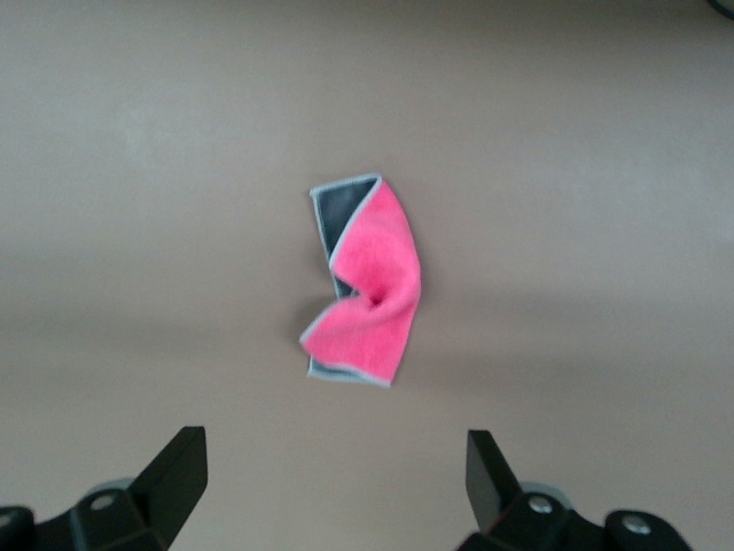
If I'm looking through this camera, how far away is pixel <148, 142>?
The depth of pixel <148, 142> is 47.5cm.
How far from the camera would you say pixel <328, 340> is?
The camera is separated from pixel <328, 340> by 49.0cm.
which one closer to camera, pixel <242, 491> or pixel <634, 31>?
When pixel <242, 491> and pixel <634, 31> are compared by distance to the camera, the closer is pixel <634, 31>.
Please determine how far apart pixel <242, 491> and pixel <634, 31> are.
distance from pixel <242, 491> to pixel <634, 31> is roughly 68.3cm
